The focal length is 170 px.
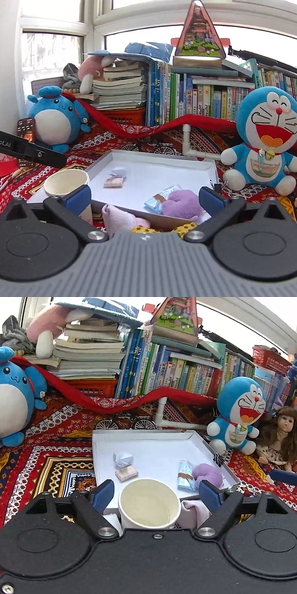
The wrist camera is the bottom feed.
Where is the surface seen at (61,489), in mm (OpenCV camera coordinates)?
(-163, 83, 281)

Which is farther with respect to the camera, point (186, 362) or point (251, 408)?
point (186, 362)

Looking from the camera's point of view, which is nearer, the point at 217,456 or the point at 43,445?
the point at 43,445

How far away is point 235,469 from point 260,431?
0.233 meters

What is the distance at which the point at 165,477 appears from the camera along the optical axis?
0.366 meters

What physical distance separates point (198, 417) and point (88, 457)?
401mm

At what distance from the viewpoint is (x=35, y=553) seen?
0.041 metres

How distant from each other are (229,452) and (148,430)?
0.901 ft

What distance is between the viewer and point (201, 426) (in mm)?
590

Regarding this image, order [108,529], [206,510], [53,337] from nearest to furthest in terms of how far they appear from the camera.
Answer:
[108,529] < [206,510] < [53,337]

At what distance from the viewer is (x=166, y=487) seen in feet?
0.726

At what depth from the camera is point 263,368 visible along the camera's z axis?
1.996ft

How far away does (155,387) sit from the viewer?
1.752 ft

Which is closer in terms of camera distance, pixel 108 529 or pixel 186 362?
pixel 108 529

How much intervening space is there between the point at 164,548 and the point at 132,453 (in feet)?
1.177

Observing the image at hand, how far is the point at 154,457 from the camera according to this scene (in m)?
0.414

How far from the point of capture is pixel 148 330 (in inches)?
15.76

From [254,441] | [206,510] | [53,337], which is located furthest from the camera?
[254,441]

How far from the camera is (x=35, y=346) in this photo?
0.355m

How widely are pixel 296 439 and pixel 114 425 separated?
0.643 meters

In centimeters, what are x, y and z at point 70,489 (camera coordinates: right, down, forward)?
(-14.6, 8.2, 28.7)

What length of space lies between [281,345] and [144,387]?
2.907 feet

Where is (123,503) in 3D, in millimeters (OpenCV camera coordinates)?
(-31, 70, 196)
